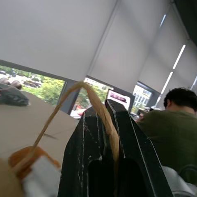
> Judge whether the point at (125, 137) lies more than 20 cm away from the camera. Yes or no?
No.
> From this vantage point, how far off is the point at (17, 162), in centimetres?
About 24.1 cm.
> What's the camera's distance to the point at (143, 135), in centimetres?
About 6.8 cm.
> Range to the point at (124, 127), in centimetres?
About 6.9 cm.
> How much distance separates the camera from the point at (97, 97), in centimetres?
About 7.6 cm.
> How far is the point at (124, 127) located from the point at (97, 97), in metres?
About 0.018 m.
